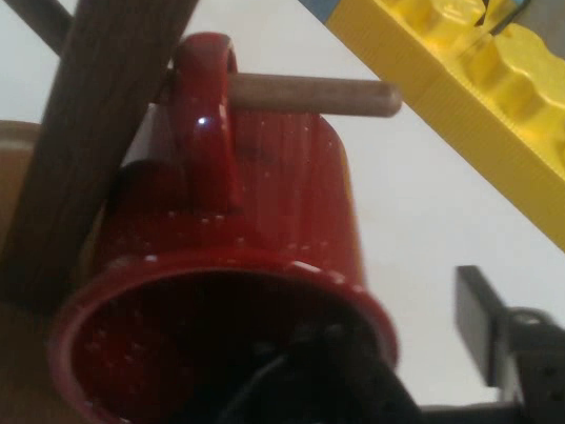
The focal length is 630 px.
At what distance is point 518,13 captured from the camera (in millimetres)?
853

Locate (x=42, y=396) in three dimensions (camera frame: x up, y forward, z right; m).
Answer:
(-0.067, 0.236, -0.087)

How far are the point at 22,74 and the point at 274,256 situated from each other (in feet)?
0.78

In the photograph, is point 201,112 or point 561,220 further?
point 561,220

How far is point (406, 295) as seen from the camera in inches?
14.37

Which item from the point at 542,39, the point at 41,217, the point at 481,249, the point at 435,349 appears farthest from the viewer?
the point at 542,39

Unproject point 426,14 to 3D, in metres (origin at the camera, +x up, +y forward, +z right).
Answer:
(0.228, 0.727, 0.165)

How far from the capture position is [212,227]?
0.15 m

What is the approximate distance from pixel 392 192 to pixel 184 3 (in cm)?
28.5

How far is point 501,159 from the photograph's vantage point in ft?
2.41

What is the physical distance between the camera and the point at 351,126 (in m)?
0.43

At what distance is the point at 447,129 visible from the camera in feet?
2.48

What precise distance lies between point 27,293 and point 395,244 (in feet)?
0.71

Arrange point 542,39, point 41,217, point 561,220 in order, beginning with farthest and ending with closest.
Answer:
point 542,39 > point 561,220 > point 41,217

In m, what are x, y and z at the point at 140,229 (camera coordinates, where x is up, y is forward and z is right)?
(-0.005, 0.162, -0.036)

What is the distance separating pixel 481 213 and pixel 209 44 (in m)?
0.31

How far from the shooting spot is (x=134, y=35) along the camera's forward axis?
149 millimetres

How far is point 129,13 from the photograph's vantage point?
5.68 inches

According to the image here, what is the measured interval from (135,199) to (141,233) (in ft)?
0.07

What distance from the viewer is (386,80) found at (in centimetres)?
76.9

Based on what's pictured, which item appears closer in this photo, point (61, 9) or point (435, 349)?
point (61, 9)

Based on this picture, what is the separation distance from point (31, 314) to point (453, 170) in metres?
0.31
